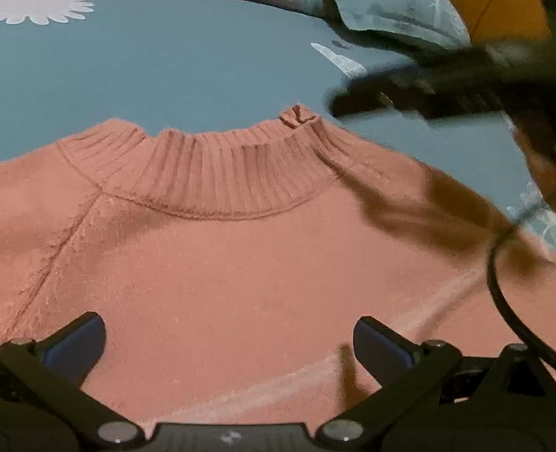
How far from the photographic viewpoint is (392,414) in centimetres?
6.7

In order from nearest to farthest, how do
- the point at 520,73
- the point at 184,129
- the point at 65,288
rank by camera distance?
the point at 65,288
the point at 520,73
the point at 184,129

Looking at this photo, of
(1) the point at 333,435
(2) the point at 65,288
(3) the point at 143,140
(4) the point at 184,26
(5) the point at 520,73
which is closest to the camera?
(1) the point at 333,435

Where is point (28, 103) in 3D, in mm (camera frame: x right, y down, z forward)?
(-158, -81, 199)

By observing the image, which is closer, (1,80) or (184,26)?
(1,80)

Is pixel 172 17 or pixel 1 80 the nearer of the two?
pixel 1 80

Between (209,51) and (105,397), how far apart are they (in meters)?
0.330

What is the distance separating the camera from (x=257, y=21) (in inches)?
19.01

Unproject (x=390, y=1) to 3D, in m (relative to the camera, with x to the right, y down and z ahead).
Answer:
(0.213, -0.398, 0.580)

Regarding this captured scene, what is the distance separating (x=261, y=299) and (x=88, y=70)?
22.0cm

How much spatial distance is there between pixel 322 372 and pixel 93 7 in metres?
0.430

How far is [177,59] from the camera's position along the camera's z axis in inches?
12.13

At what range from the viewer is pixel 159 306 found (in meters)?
0.141

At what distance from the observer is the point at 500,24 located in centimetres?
70.7

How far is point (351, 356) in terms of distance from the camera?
16.0 centimetres

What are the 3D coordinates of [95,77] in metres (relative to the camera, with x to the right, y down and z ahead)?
(-0.132, -0.112, 0.245)

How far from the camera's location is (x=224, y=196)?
0.196 m

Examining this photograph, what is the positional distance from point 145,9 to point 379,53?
0.405m

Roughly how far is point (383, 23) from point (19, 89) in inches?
23.35

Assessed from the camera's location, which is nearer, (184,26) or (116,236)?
(116,236)

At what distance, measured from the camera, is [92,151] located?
0.180m

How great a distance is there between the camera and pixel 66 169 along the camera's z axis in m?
0.165

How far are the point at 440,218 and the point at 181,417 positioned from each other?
215 millimetres
